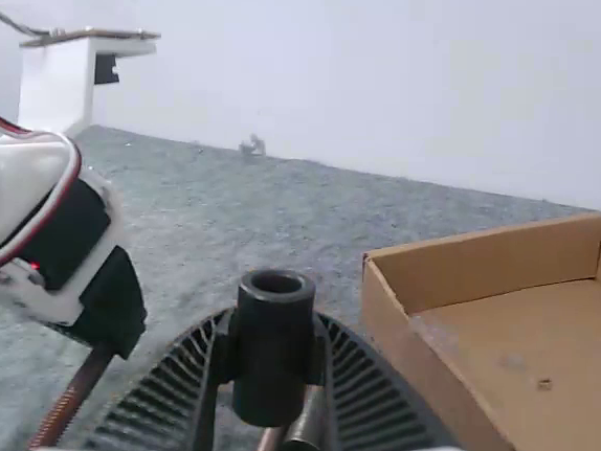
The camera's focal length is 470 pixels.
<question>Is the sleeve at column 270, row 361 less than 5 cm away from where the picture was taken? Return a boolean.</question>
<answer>False</answer>
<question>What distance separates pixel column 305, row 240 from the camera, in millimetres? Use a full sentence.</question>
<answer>From the viewpoint of this photo, pixel column 305, row 240 is 358 mm away.</answer>
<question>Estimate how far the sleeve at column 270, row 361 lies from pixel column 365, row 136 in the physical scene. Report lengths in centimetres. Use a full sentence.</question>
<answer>The estimated distance from the sleeve at column 270, row 361 to pixel column 365, row 136 is 40.6 cm.</answer>
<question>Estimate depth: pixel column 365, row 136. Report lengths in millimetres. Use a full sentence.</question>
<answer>Relative to the camera, pixel column 365, row 136 sits at a depth of 488 mm.</answer>
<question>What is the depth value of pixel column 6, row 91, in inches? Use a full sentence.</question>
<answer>From the viewpoint of this photo, pixel column 6, row 91 is 31.2 in away.</answer>
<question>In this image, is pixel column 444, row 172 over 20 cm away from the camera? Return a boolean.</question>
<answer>True</answer>
